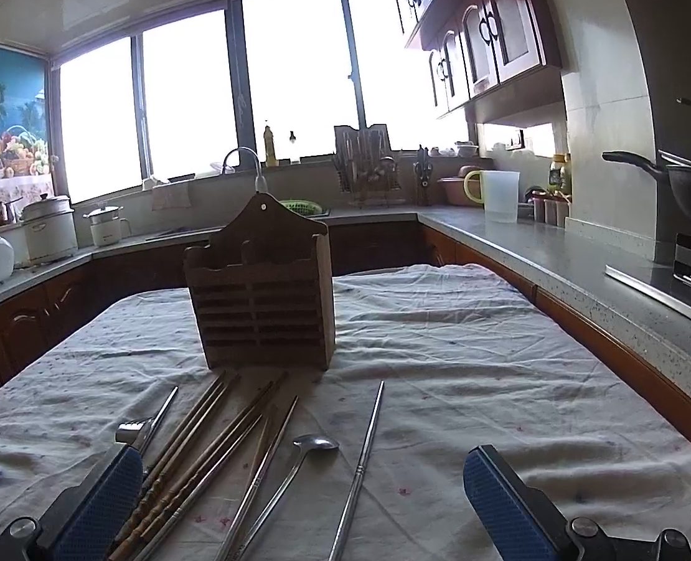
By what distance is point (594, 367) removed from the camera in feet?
1.036

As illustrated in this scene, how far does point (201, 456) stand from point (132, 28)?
2.773 meters

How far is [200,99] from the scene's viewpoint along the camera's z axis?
7.032ft

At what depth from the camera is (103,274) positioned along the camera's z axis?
151.3 centimetres

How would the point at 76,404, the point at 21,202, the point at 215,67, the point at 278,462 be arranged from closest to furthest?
the point at 278,462 < the point at 76,404 < the point at 21,202 < the point at 215,67

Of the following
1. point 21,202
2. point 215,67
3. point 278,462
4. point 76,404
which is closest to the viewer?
point 278,462

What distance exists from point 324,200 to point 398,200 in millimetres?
444

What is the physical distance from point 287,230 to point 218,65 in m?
2.300

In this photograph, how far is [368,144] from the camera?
1966 mm

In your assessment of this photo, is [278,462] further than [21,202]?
No

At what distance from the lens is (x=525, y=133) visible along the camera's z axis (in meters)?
1.666

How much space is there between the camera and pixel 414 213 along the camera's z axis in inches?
53.99

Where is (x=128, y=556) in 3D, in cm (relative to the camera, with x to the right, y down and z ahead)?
(-11.5, 14.6, 14.2)

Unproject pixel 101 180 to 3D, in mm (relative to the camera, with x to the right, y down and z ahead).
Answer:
(-1598, -730, 2140)

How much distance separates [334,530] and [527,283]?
0.498 m

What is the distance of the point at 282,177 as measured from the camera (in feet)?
6.818

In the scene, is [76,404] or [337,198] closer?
[76,404]

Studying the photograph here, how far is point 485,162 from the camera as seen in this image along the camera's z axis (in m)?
2.118

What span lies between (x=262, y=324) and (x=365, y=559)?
0.242 metres

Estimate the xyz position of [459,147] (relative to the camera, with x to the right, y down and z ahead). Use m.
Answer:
(0.688, -0.804, 2.130)

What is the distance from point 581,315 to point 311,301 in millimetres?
316

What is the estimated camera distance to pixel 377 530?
171 millimetres

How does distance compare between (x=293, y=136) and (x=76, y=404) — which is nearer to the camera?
(x=76, y=404)
